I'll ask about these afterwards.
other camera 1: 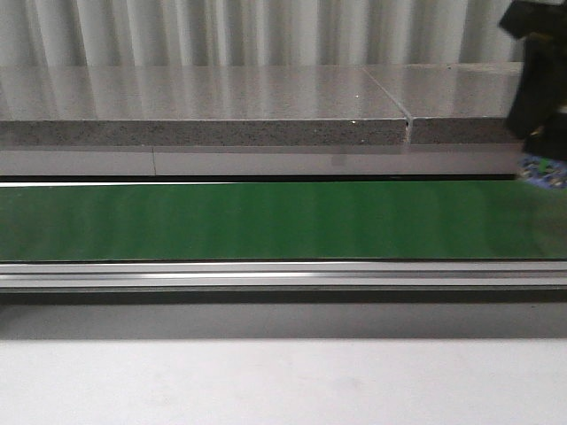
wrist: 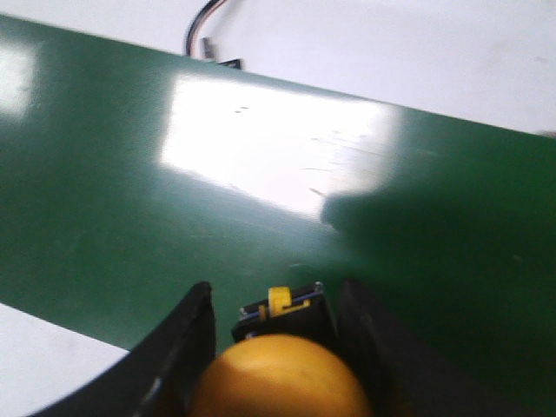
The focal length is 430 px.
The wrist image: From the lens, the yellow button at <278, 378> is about 8.4 cm away.
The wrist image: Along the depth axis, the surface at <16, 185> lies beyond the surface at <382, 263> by 3.9 cm.
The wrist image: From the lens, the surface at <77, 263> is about 22.2 cm away.
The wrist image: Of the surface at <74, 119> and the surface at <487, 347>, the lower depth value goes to the surface at <487, 347>.
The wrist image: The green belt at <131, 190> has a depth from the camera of 21.6 cm.
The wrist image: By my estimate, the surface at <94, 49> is 22.1 cm from the camera.
